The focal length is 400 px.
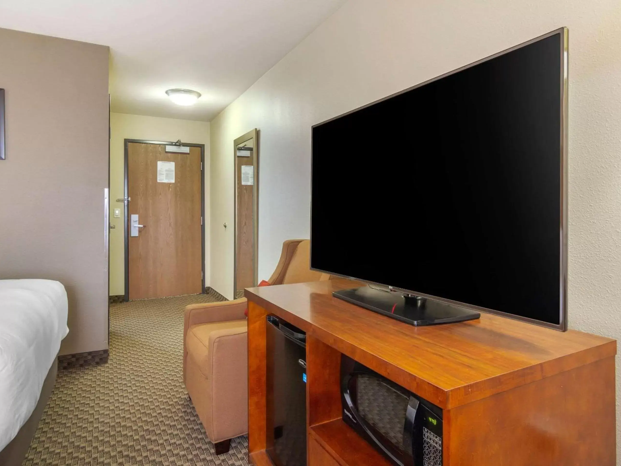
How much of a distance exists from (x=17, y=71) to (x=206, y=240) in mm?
3118

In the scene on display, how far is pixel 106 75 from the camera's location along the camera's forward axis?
3.08 meters

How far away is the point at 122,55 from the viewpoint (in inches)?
128

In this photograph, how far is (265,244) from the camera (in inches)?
139

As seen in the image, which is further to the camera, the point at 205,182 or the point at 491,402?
the point at 205,182

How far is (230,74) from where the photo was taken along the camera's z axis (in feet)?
12.0

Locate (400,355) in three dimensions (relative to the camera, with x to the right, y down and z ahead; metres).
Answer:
(0.21, 0.28, 0.91)

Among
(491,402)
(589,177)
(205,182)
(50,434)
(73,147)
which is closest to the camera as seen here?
(491,402)

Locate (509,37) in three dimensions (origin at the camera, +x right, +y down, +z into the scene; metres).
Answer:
(0.71, -0.70, 1.39)

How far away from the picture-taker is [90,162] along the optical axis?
3.06m

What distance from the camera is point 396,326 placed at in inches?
45.3

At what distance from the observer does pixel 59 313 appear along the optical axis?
2.24m

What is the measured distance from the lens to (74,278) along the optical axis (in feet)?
10.0

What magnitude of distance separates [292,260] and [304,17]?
157 cm

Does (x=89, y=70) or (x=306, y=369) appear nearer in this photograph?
(x=306, y=369)

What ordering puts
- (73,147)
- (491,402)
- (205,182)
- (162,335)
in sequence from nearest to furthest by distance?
1. (491,402)
2. (73,147)
3. (162,335)
4. (205,182)

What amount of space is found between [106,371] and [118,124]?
11.2 ft

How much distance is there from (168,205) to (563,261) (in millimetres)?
5179

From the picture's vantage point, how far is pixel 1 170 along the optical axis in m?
2.85

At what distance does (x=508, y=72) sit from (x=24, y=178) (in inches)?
126

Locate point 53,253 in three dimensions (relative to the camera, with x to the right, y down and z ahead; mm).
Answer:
(-1901, 149, 3006)

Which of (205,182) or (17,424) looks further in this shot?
(205,182)

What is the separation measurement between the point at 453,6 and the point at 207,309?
6.77ft
